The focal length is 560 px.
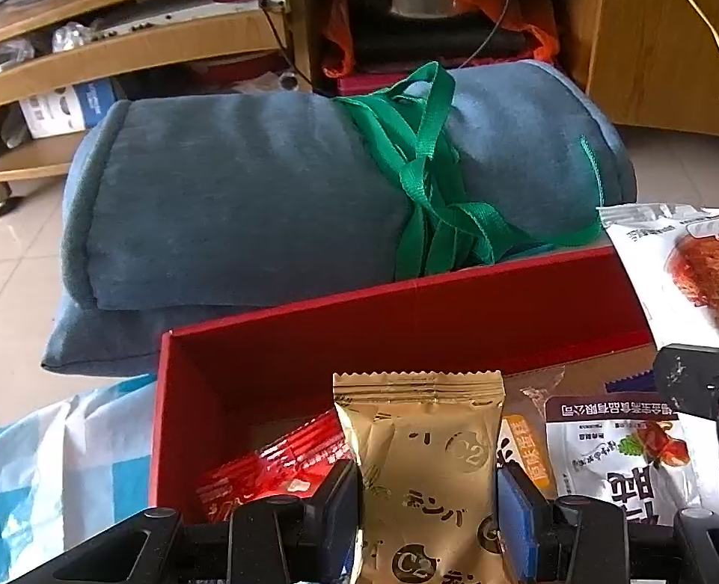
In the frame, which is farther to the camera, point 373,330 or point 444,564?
point 373,330

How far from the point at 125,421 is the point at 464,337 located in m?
0.186

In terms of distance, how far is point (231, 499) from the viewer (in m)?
0.194

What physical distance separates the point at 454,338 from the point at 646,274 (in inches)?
4.96

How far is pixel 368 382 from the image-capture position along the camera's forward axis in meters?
0.157

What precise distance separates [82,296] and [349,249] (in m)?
0.143

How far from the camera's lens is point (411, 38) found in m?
0.742

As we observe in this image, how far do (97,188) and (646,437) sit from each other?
0.932 feet

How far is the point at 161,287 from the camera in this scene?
267mm

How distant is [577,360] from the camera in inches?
10.63

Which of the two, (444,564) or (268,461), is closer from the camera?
(444,564)

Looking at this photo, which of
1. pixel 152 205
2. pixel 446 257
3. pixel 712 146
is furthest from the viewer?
pixel 712 146

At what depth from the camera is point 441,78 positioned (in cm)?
32.2

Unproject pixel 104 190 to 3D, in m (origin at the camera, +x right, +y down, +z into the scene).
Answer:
(-0.134, -0.055, 0.269)

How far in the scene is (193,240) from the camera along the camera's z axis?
0.884 feet

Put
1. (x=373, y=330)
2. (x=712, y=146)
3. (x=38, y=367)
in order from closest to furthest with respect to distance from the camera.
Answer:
(x=373, y=330) < (x=38, y=367) < (x=712, y=146)

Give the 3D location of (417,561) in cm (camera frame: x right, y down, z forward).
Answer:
(1.4, 7.0, 13.4)

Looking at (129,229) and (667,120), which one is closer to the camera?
(129,229)

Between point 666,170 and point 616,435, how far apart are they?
0.821 meters

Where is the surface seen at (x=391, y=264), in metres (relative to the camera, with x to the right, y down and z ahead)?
(0.018, -0.016, 0.315)

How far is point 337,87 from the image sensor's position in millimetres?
780

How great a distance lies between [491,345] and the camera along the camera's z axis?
259 millimetres

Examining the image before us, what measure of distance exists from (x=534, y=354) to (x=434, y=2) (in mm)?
655
